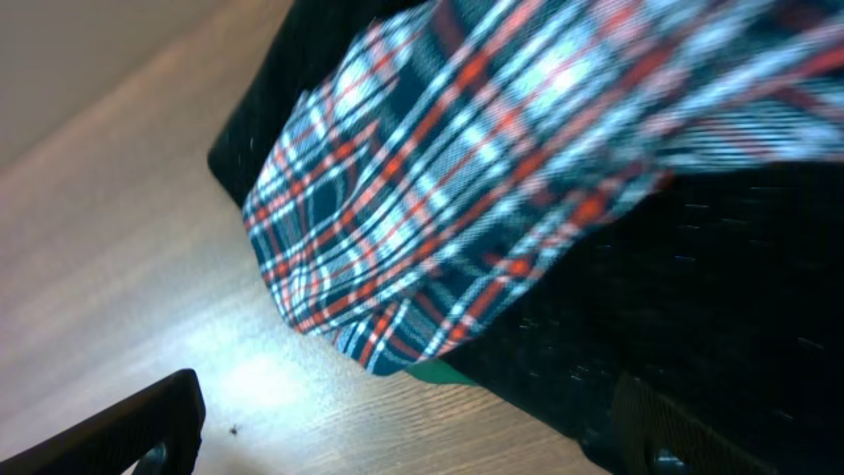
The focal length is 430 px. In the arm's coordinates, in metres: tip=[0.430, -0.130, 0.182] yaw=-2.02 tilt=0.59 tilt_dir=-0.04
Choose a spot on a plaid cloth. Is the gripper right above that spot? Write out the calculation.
Plaid cloth: pixel (505, 114)
Where the gripper would land: (476, 336)
Error right in the picture ~ 0.018 m
Error up in the picture ~ 0.078 m
Picture right, in the arm's axes = (cos(yaw), sin(yaw)) = (cos(-2.02), sin(-2.02)) = (-0.434, -0.901)
Picture up, in the arm's axes = (-sin(yaw), cos(yaw)) = (0.901, -0.434)
Move = error right * picture right + error up * picture up = 0.018 * (-0.434, -0.901) + 0.078 * (0.901, -0.434) = (0.062, -0.050) m
Goal = tip + move = (0.430, -0.130) + (0.062, -0.050) = (0.492, -0.180) m
Length of the move = sqrt(0.062**2 + (-0.050)**2) = 0.080 m
Lined up (within 0.02 m)? 0.080 >= 0.02, so no
